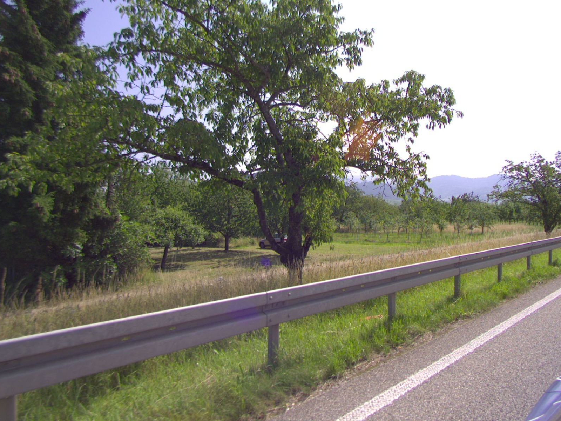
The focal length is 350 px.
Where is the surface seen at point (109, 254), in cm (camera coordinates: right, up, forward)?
(-731, -179, 1511)

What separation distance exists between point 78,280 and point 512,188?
31.8 meters

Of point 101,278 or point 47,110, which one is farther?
point 101,278

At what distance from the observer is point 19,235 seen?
43.2 ft

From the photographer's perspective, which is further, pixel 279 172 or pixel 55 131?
pixel 279 172

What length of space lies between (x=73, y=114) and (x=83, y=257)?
1121cm

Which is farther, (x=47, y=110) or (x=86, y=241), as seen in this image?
(x=86, y=241)

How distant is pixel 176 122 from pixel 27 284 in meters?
11.6

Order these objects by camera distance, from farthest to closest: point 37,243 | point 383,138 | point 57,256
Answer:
point 57,256, point 37,243, point 383,138

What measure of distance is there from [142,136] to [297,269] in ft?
46.3

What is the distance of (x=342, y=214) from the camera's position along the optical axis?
77.3m

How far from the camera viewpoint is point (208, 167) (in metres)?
7.44

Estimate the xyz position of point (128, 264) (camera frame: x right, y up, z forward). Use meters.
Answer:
(-7.54, -2.60, 17.52)

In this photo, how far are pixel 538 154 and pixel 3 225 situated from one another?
35.1 m

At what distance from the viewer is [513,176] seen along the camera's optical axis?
94.2 ft

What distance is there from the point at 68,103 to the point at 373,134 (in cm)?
756

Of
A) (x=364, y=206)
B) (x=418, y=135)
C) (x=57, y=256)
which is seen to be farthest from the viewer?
(x=364, y=206)

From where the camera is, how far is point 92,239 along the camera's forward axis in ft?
50.6

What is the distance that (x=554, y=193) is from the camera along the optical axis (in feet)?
78.5

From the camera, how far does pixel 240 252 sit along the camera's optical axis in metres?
28.6

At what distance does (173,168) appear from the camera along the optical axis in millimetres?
8342

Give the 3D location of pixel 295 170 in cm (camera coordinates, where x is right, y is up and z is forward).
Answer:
(31, 80, 718)

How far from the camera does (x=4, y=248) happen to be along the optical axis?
13.3 meters
